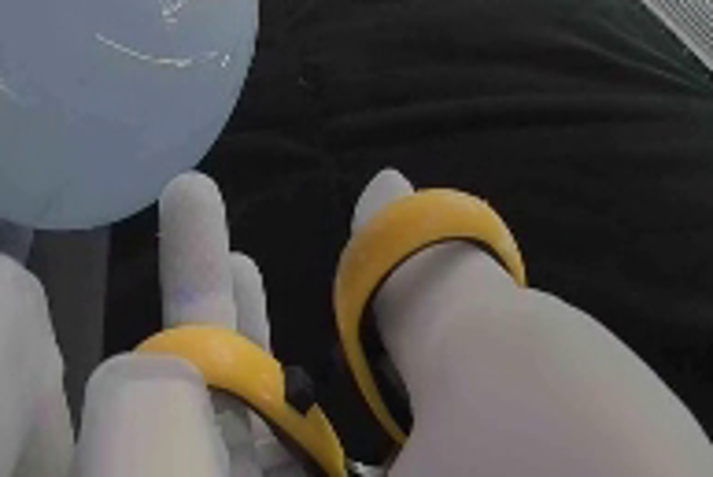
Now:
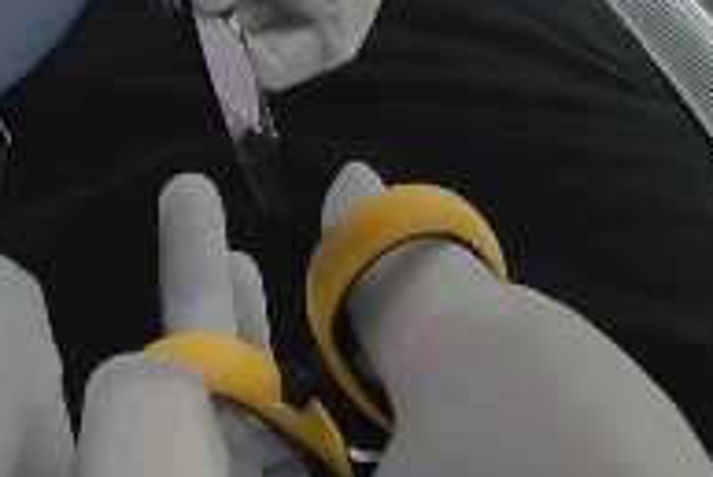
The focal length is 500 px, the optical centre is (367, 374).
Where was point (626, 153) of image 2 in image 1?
[677, 155]
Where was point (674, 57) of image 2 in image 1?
out of view
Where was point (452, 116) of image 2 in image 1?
[507, 141]
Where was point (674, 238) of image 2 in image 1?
out of view
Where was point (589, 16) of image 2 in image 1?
[628, 22]
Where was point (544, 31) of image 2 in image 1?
[587, 44]
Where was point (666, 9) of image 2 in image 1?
[703, 4]
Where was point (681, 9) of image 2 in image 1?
out of view
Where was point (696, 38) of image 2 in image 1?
out of view
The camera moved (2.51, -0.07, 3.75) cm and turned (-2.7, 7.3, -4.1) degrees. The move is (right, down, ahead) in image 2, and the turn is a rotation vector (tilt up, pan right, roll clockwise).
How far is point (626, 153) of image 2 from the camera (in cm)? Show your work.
Match in image 1: (677, 155)
Lens distortion: too large to triangulate
Depth by eye ≈ 113.5 cm
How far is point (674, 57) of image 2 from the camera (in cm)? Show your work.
Match in image 1: out of view, so can't triangulate
Depth by eye ≈ 130.8 cm
